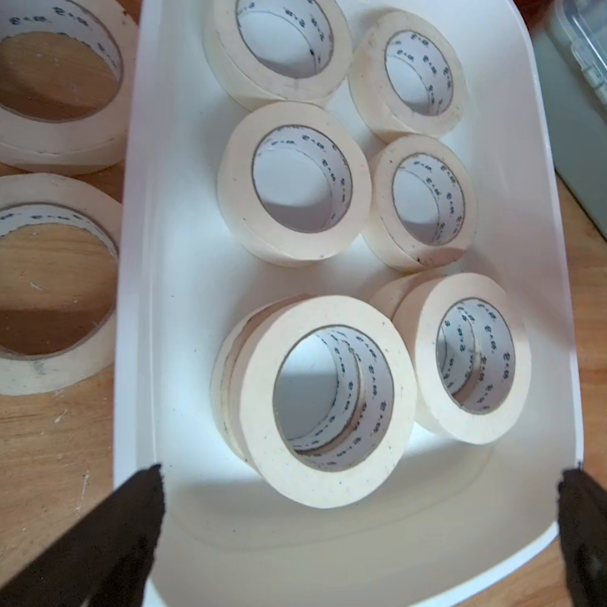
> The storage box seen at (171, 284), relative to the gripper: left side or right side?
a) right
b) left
b) left
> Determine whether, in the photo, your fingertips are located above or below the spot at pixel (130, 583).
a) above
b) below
a) above
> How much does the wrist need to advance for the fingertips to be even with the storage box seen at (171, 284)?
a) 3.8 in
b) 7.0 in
b) 7.0 in
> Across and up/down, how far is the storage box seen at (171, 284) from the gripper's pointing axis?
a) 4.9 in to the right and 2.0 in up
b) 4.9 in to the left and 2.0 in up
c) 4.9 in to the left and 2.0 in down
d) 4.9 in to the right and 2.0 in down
c) 4.9 in to the left and 2.0 in down
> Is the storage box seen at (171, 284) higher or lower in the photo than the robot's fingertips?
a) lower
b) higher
b) higher
